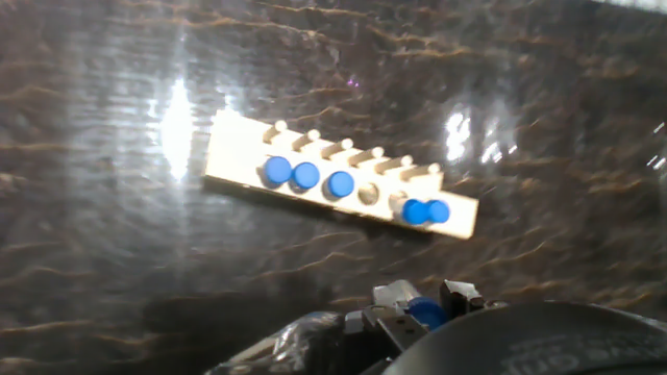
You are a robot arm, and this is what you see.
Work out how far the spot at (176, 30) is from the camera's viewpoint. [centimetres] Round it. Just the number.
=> 43
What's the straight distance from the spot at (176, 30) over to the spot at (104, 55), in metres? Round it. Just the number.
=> 0.06
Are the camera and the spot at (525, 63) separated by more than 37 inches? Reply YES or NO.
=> NO
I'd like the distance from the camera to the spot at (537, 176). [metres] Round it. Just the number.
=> 0.55
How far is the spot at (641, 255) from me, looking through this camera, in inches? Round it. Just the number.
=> 24
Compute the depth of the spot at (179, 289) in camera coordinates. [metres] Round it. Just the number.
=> 0.42
